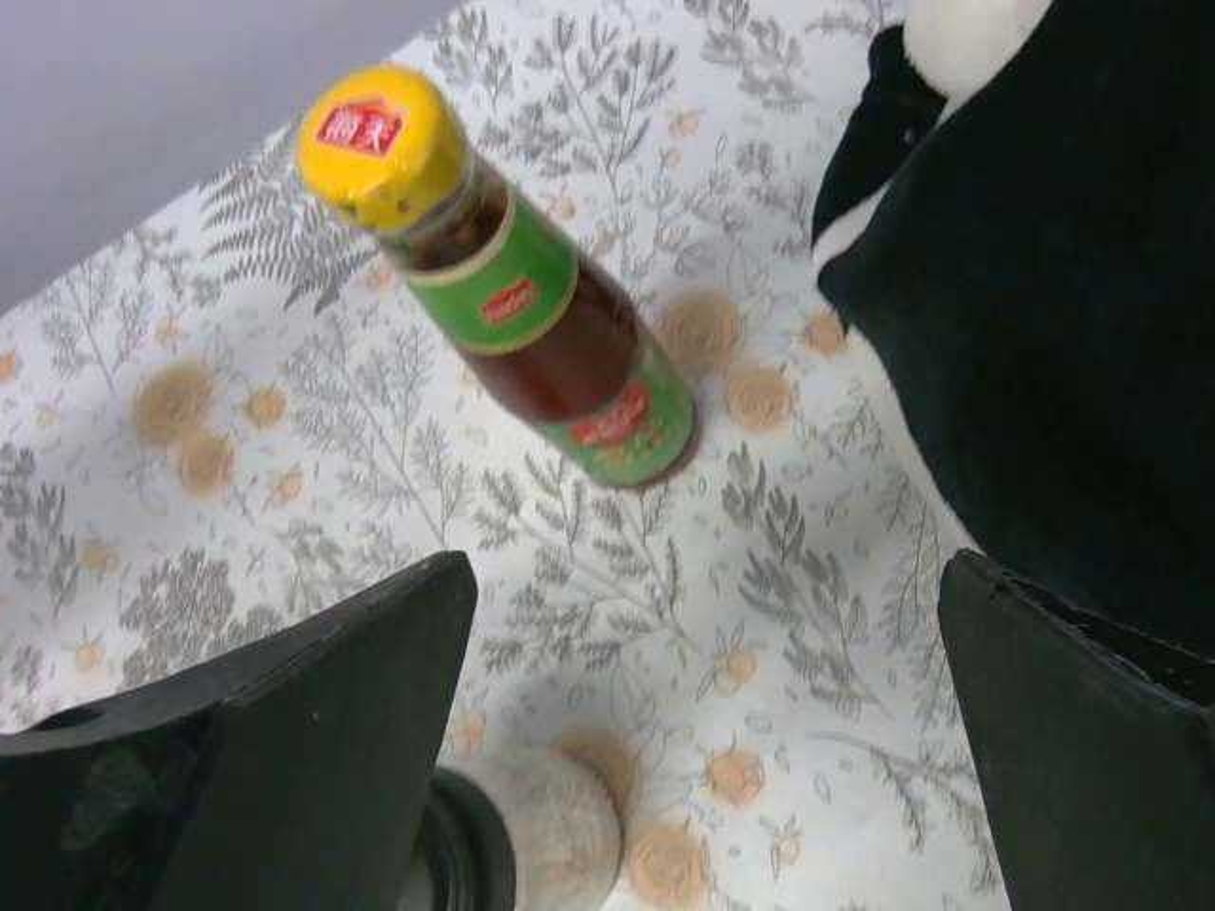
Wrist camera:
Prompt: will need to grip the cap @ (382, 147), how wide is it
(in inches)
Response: Approximately 1.2in

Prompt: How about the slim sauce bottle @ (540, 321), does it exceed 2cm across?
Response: Yes

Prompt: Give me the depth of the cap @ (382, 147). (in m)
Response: Approximately 0.158m

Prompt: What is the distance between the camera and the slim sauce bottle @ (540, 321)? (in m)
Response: Approximately 0.209m

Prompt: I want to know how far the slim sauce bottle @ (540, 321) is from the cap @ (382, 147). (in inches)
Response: Approximately 2.4in

